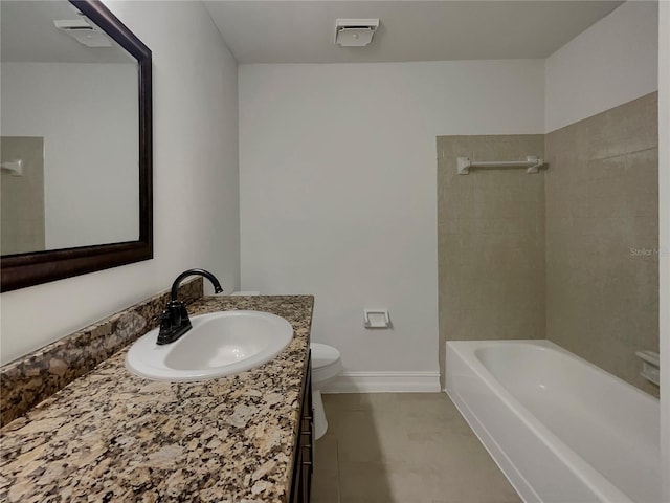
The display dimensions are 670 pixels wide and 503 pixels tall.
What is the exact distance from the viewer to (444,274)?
2305 mm

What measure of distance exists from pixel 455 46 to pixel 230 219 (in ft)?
6.34

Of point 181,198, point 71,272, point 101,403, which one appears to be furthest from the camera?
point 181,198

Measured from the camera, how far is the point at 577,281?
1.99m

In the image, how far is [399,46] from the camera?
2039 millimetres

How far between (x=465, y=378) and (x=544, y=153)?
1.74 metres

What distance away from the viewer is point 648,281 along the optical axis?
5.06 ft

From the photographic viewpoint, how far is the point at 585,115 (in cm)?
192

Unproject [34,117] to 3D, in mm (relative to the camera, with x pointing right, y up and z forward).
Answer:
(-674, 299, 679)

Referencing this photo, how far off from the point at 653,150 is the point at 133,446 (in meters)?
2.31

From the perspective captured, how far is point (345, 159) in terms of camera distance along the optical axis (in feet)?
7.48

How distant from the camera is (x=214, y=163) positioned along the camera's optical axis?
1803mm

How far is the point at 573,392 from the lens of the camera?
193cm

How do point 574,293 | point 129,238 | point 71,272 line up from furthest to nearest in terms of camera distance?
1. point 574,293
2. point 129,238
3. point 71,272

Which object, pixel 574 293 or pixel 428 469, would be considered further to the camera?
pixel 574 293

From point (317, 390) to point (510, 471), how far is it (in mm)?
1040

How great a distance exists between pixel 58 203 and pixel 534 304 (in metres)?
2.73

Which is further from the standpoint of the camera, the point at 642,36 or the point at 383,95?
the point at 383,95

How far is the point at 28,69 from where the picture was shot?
67 cm

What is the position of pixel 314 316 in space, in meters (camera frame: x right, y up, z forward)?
(-0.16, -0.50, 2.32)

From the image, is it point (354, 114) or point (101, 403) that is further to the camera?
point (354, 114)

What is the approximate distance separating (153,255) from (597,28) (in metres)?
2.72

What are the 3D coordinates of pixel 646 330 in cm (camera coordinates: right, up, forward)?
(161, -41, 157)
